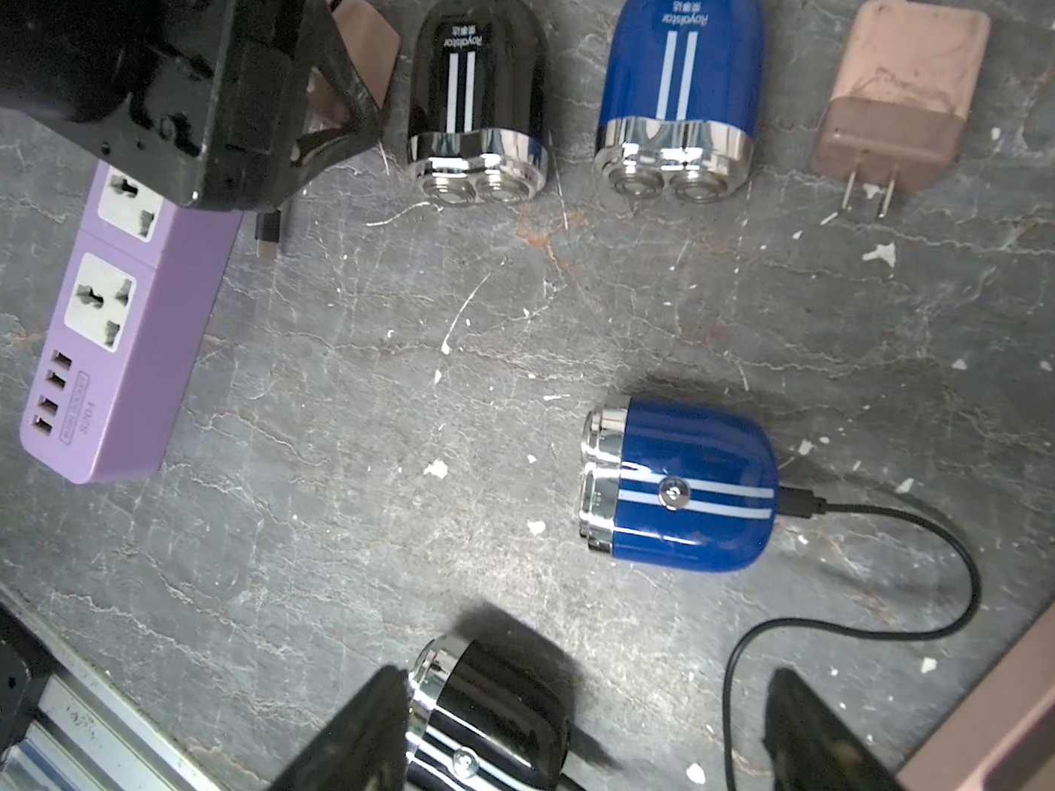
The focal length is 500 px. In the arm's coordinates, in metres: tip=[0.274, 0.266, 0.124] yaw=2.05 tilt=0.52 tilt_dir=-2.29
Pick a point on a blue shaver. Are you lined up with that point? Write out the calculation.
Blue shaver: at (678, 486)
Going straight down, the gripper lands at: (644, 562)
Error right in the picture ≈ 0.012 m
Error up in the picture ≈ 0.025 m
Picture right, in the arm's axes = (cos(yaw), sin(yaw)) = (cos(2.05), sin(2.05)) = (-0.461, 0.887)
Picture up, in the arm's axes = (-sin(yaw), cos(yaw)) = (-0.887, -0.461)
Move = error right × picture right + error up × picture up = 0.012 × (-0.461, 0.887) + 0.025 × (-0.887, -0.461) = (-0.028, -0.001) m
New position = tip + move = (0.274, 0.266) + (-0.028, -0.001) = (0.246, 0.265) m
Distance to move = √((-0.028)² + (-0.001)²) = 0.028 m
Lined up (within 0.02 m)? 0.028 ≥ 0.02, so no
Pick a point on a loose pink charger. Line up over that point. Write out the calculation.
Loose pink charger: at (901, 100)
Going straight down, the gripper lands at: (644, 562)
Error right in the picture ≈ 0.081 m
Error up in the picture ≈ 0.144 m
Picture right, in the arm's axes = (cos(yaw), sin(yaw)) = (cos(2.05), sin(2.05)) = (-0.461, 0.887)
Picture up, in the arm's axes = (-sin(yaw), cos(yaw)) = (-0.887, -0.461)
Move = error right × picture right + error up × picture up = 0.081 × (-0.461, 0.887) + 0.144 × (-0.887, -0.461) = (-0.165, 0.005) m
New position = tip + move = (0.274, 0.266) + (-0.165, 0.005) = (0.109, 0.271) m
Distance to move = √((-0.165)² + 0.005²) = 0.165 m
Lined up before moving (within 0.02 m)? 0.165 ≥ 0.02, so no
